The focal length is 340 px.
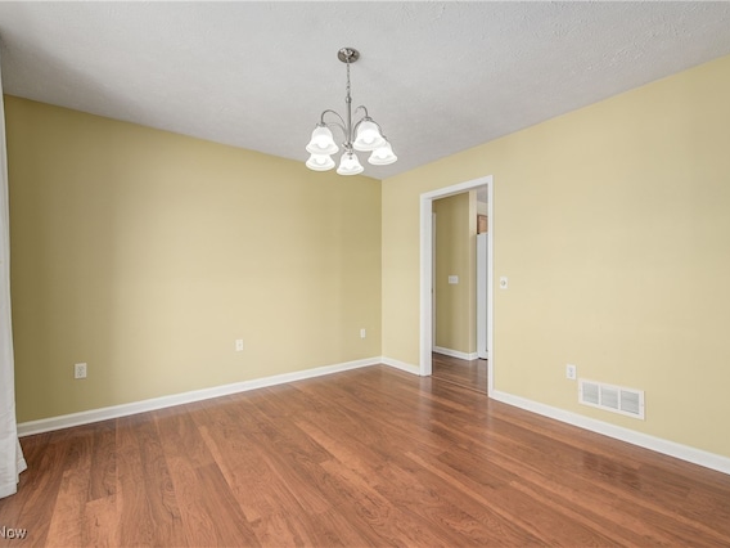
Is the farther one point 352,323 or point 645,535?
point 352,323

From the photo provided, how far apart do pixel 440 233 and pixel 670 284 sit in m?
3.32

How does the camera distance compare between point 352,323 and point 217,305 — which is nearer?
point 217,305

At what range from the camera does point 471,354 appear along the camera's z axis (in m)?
5.09

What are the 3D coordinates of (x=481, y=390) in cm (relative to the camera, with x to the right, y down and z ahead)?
(125, 125, 368)

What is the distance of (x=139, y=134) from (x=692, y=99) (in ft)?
14.2

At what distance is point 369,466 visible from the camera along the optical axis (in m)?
2.23

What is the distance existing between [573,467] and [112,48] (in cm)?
386

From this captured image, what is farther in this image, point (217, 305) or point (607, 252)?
point (217, 305)

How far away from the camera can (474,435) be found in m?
2.66

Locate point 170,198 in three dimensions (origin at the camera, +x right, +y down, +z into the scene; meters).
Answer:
(-1.85, -0.72, 3.29)

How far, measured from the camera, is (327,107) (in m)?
2.75

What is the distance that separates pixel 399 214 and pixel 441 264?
4.39 ft

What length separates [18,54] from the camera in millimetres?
2152

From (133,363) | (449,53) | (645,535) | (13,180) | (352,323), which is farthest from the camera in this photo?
(352,323)

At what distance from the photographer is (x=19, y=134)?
8.73 feet

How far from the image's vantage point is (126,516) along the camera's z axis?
178 centimetres

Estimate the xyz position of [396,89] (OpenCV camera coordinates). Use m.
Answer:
(0.23, -1.35, 2.51)

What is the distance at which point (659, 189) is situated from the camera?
2.42 m

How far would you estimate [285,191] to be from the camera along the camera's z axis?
4.00 meters

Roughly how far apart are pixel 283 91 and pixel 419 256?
246 centimetres

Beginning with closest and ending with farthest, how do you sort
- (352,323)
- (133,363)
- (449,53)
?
(449,53)
(133,363)
(352,323)

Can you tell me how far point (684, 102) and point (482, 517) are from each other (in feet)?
9.57
